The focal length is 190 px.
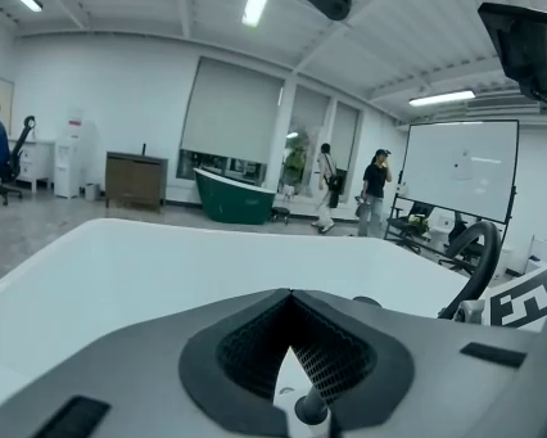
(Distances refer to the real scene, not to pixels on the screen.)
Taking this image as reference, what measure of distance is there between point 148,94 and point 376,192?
3814 millimetres

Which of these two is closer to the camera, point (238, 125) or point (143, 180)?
point (143, 180)

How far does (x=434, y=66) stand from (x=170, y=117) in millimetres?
4104

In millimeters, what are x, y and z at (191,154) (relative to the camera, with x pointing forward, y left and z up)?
(2942, 1353, 1029)

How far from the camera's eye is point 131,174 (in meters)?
2.194

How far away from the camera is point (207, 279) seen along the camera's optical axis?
0.660 meters

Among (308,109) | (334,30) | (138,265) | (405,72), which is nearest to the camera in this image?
(138,265)

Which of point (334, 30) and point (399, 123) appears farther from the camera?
point (399, 123)

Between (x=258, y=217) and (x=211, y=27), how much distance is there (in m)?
3.027

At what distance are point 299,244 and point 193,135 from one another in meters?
2.859

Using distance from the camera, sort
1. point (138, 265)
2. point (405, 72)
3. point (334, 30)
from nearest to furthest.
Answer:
point (138, 265) < point (334, 30) < point (405, 72)

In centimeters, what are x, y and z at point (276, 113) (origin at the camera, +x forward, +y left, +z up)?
(311.2, -4.0, 186.7)

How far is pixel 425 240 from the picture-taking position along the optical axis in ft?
9.667

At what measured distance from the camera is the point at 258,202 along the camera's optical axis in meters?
2.769

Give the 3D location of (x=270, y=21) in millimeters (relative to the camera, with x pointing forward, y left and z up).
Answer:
(1787, 88, 2597)

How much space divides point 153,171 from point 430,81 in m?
4.240

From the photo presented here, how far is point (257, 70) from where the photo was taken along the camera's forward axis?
272.6 centimetres

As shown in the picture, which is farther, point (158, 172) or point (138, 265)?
point (158, 172)

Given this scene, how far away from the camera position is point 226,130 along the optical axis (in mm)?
2972

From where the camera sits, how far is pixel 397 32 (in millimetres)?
1413

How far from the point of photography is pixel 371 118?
11.686 feet

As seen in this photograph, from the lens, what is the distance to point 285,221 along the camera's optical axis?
127.45 inches

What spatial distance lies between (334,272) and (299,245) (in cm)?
20.7
